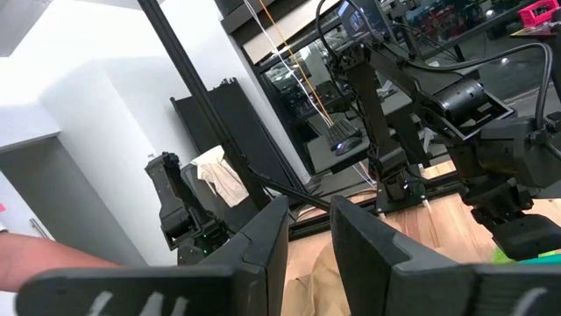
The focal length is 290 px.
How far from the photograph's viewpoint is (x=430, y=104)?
1.298ft

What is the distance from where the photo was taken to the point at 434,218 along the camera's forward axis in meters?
0.614

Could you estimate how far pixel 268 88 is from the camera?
144.14 inches

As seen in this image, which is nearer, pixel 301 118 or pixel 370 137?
pixel 370 137

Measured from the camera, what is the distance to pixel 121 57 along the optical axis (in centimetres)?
312.4

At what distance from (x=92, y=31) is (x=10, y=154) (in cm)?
161.2

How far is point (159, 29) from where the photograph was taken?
73.8 cm

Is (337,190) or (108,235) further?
(108,235)

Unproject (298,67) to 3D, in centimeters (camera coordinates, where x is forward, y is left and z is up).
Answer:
(350.2, -15.4, 111.7)

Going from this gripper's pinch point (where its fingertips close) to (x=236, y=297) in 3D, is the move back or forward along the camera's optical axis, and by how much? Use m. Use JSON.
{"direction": "back", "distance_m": 0.072}

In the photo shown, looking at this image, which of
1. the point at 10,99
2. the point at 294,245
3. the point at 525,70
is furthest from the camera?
the point at 10,99

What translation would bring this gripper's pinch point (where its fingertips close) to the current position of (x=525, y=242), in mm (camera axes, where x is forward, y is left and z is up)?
(219, -268, -80)

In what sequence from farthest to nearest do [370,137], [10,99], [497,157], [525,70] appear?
[10,99] → [525,70] → [370,137] → [497,157]

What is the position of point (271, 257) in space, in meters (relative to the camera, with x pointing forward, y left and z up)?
(0.063, 0.003, -0.022)

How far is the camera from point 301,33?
3.397m

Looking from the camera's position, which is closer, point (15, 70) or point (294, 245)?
point (294, 245)

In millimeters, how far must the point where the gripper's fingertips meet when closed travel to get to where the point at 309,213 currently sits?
857

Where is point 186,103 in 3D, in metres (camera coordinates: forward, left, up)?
(3.372, 1.183, 0.652)

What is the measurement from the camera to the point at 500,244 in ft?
1.152

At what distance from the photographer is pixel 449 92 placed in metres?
0.380

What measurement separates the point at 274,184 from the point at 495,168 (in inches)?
21.08

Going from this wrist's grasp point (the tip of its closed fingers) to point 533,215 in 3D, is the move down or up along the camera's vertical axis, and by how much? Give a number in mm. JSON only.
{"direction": "down", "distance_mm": 52}

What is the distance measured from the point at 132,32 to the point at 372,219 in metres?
3.970

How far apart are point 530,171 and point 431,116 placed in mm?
132

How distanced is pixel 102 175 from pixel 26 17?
1759 millimetres

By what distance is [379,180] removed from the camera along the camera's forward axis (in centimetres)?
71.1

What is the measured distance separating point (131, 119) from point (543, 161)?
335.1cm
